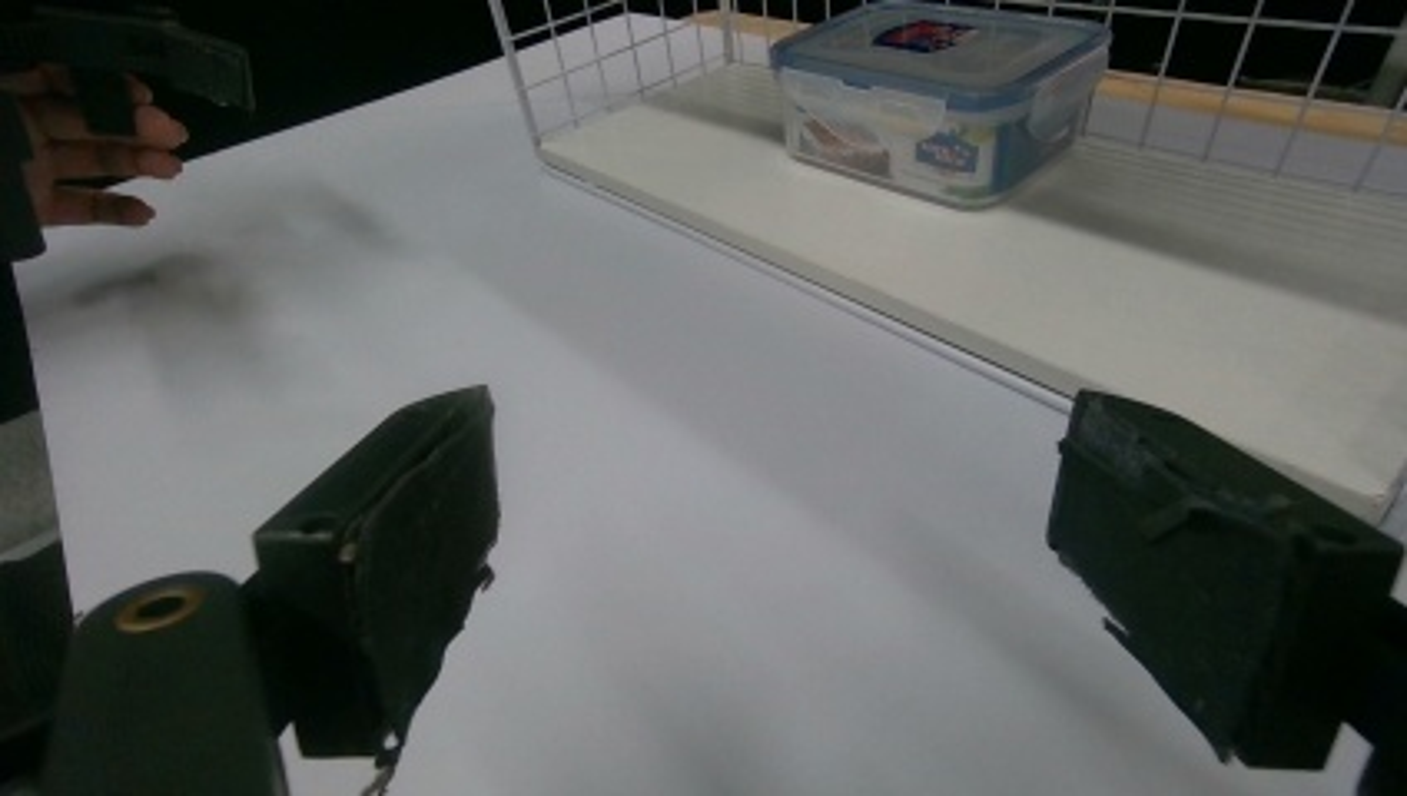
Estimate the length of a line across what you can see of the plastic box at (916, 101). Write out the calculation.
True size ≈ 12.3 cm
Edge pixels: (784, 87), (1081, 120)
Size in the image = √((1081 − 784)² + (120 − 87)²) = 299 px
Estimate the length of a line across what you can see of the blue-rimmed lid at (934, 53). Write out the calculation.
True size ≈ 11.7 cm
Edge pixels: (789, 38), (1060, 67)
Size in the image = √((1060 − 789)² + (67 − 38)²) = 273 px
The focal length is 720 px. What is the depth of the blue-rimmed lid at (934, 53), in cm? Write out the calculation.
Distance = focal length × true size / size in the image = 720 × 11.7 / 273 = 30.9 cm
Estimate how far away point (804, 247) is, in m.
0.290
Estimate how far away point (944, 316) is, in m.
0.244
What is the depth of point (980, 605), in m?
0.178
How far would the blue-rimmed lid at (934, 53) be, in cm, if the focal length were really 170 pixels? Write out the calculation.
Distance = focal length × true size / size in the image = 170 × 11.7 / 273 = 7.3 cm
